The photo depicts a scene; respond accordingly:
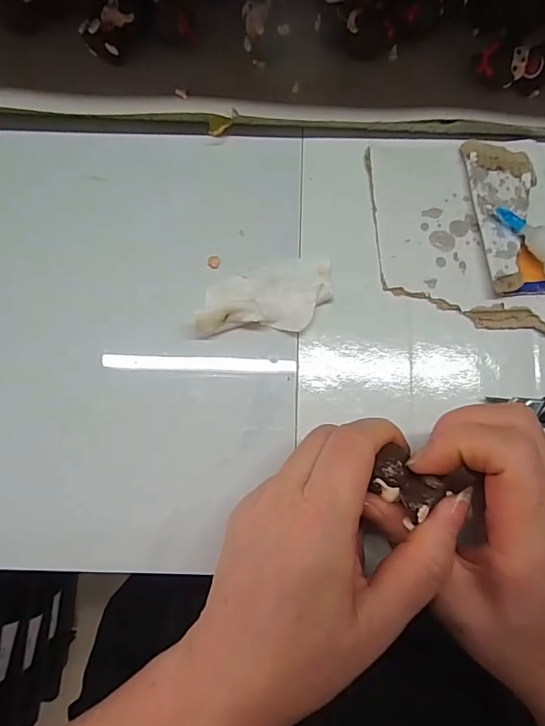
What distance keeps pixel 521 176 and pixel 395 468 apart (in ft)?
0.648

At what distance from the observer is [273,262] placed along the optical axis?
10.39 inches

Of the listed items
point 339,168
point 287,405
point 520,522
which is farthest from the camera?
point 339,168

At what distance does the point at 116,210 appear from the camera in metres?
0.316

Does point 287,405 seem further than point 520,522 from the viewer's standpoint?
Yes

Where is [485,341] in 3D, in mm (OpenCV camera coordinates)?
(120, -12, 258)

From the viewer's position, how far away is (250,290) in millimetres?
258

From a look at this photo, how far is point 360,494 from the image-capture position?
18.4 cm

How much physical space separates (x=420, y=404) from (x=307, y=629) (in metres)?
0.132

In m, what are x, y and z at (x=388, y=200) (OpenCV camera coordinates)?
(0.068, -0.096, 0.270)

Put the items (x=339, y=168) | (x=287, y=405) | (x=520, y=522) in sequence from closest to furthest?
(x=520, y=522), (x=287, y=405), (x=339, y=168)

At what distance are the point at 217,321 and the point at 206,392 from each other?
4.0 centimetres

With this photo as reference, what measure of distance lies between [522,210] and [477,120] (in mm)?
61

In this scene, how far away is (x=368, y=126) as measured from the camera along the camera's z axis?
10.83 inches

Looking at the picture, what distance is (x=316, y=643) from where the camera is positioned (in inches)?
6.62

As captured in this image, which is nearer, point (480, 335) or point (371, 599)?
point (371, 599)

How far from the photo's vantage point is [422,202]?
26.9 centimetres

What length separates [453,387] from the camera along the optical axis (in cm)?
25.3

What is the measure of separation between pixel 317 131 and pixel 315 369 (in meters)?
0.148

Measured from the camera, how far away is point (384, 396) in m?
0.252

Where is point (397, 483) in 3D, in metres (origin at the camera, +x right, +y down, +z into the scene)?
(0.053, 0.051, 0.193)

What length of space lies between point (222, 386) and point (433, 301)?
12.8cm
